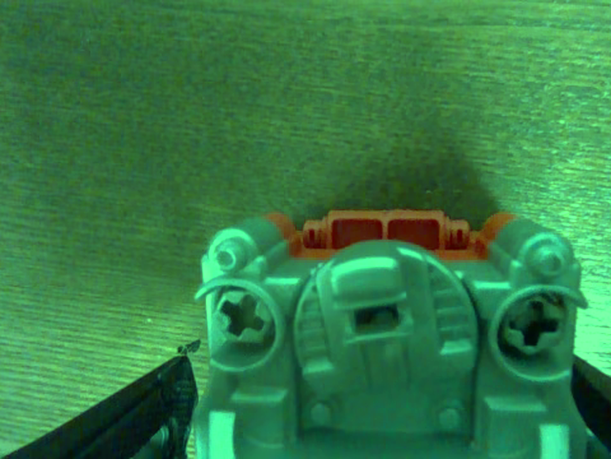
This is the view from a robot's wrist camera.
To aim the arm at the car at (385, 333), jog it 4 millimeters right and 27 millimeters up.
